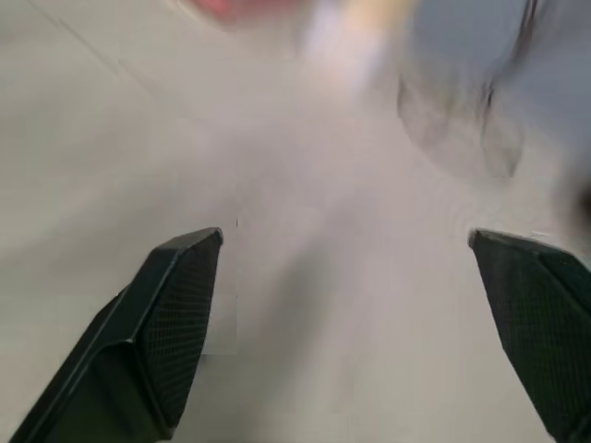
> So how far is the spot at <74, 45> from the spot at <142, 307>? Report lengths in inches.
11.1
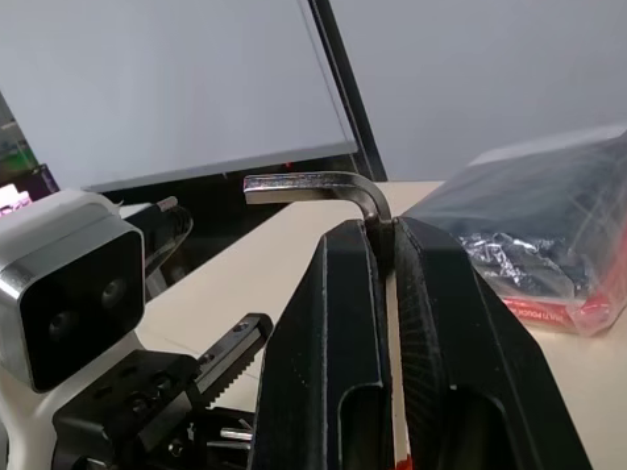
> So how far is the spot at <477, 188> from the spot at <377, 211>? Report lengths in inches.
16.3
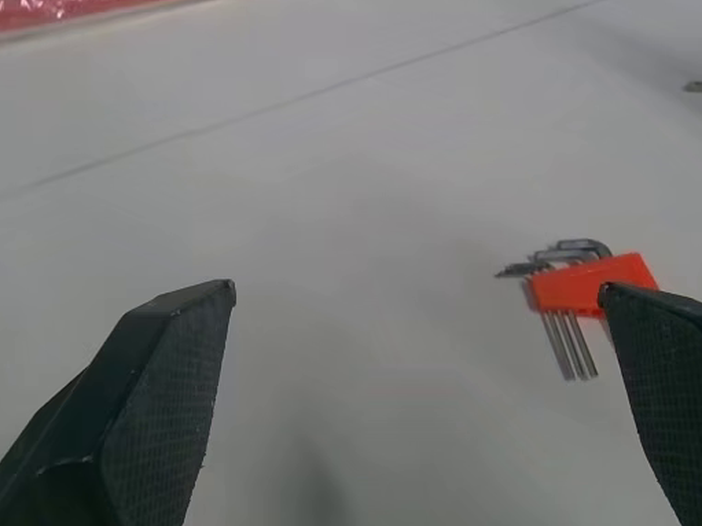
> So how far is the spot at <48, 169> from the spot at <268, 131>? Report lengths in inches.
3.8
